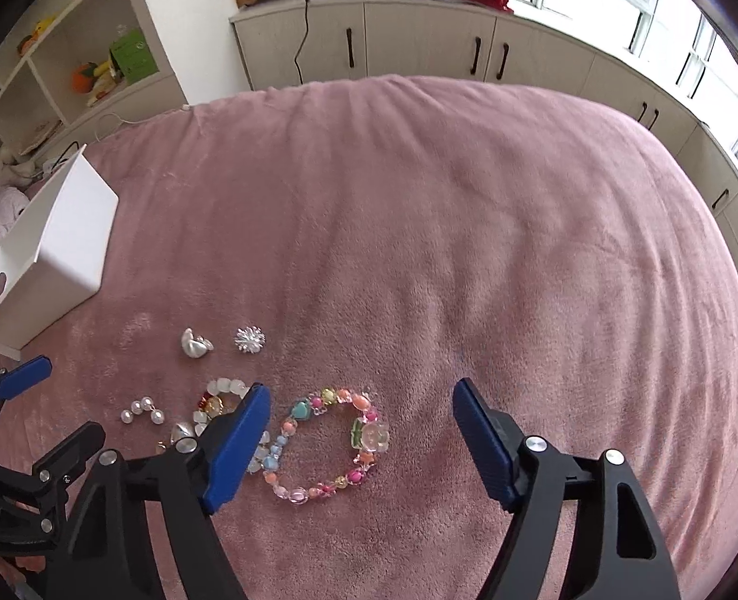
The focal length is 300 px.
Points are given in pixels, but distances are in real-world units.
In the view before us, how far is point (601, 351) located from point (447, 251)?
14.2 cm

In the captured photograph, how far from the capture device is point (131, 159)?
1.003ft

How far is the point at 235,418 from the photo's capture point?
0.088 m

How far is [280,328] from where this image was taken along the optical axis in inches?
7.85

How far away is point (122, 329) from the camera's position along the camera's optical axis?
0.204 metres

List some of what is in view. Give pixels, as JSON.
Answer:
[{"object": "colourful bead bracelet", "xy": [329, 445]}]

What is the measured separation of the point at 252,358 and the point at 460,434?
0.478ft

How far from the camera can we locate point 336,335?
19.4 cm

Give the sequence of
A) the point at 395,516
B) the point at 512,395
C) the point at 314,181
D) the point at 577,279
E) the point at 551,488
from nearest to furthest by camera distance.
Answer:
the point at 551,488 → the point at 395,516 → the point at 512,395 → the point at 577,279 → the point at 314,181

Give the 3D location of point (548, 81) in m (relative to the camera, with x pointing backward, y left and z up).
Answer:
(-0.606, -0.557, 0.678)

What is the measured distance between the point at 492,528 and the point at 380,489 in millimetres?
80

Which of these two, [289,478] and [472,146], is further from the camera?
[472,146]

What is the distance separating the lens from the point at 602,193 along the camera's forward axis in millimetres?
216

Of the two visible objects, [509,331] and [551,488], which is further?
[509,331]

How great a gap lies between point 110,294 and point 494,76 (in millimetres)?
1010

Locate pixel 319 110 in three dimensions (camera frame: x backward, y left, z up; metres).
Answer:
(-0.291, 0.056, 0.220)

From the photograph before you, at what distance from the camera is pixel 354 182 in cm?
24.1

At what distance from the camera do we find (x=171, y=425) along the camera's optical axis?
176 mm
